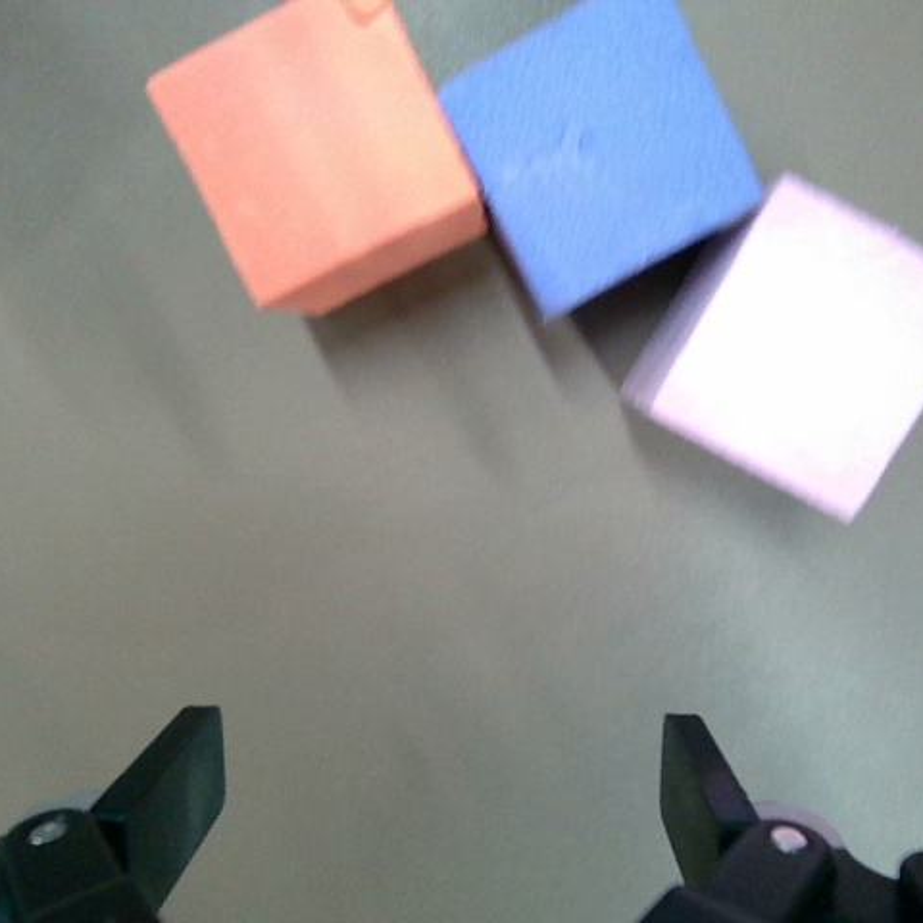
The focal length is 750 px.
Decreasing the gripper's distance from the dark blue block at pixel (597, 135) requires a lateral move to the right.
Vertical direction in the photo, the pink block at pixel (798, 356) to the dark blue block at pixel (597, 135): up.
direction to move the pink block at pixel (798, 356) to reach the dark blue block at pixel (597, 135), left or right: left
